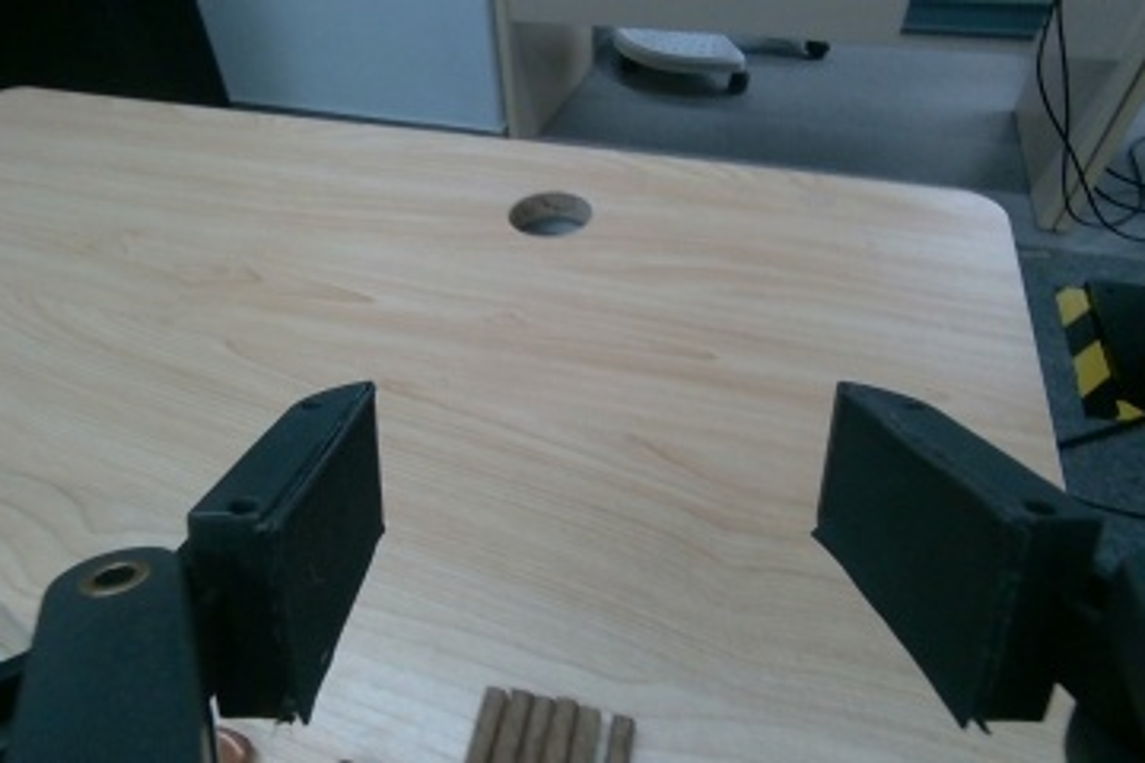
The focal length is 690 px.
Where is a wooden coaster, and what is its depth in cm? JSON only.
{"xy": [532, 729], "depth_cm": 20.2}
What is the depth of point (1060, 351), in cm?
112.7
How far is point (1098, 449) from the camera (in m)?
1.027
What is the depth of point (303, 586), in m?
0.070
